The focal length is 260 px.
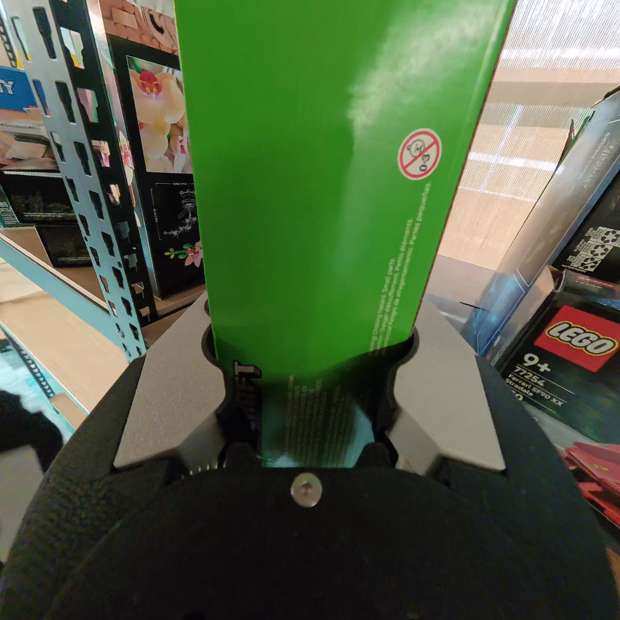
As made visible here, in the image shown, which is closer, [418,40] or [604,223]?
[418,40]

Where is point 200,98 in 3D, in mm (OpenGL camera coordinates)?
(-25, 49, -60)

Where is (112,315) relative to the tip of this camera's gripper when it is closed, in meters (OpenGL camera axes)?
(-0.222, -0.021, -0.139)

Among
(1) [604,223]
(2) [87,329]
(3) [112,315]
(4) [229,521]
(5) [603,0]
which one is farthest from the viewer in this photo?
(2) [87,329]

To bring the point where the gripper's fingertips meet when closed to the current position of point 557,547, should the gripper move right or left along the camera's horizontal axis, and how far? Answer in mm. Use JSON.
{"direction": "right", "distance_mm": 43}

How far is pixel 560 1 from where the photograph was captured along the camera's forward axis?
0.421 metres

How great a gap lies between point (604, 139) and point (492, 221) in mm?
415

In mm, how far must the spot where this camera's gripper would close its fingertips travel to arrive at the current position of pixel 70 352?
1112

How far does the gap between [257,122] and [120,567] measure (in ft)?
0.289

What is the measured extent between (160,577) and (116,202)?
0.269 metres

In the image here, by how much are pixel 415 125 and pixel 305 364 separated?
2.89 inches

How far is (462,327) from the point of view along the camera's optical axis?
365 millimetres

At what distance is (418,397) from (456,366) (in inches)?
0.80

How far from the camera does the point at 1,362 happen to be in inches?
62.77

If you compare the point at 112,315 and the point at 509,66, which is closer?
the point at 112,315

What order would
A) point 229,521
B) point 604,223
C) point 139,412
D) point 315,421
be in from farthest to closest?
point 604,223 > point 315,421 > point 139,412 > point 229,521

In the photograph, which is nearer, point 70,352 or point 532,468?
point 532,468

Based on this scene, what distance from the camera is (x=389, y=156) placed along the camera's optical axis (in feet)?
0.209

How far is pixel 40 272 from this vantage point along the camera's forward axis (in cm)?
38.3

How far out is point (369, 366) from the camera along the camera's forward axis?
0.307 ft

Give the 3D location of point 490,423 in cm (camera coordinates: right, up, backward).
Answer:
(4.6, -2.9, -6.6)

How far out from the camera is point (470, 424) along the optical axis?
65 mm

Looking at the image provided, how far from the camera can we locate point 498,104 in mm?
504

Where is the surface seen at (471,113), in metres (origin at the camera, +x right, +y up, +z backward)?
(0.038, 0.046, -0.061)

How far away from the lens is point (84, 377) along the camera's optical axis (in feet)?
2.679

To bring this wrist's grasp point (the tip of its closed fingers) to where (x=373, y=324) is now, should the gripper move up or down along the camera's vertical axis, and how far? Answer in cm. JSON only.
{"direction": "down", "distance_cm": 1.9}

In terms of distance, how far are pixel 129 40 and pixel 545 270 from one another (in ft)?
1.199
